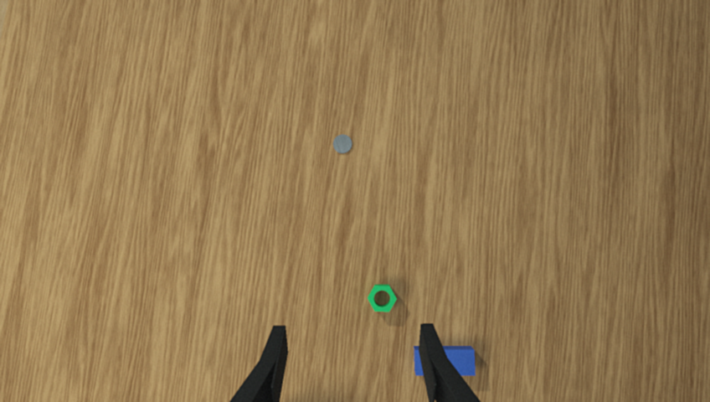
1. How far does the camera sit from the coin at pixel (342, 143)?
approximately 445 mm
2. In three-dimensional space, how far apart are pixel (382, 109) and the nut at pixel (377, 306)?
approximately 208 mm
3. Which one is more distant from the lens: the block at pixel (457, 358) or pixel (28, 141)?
pixel (28, 141)
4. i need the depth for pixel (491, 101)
approximately 442 mm
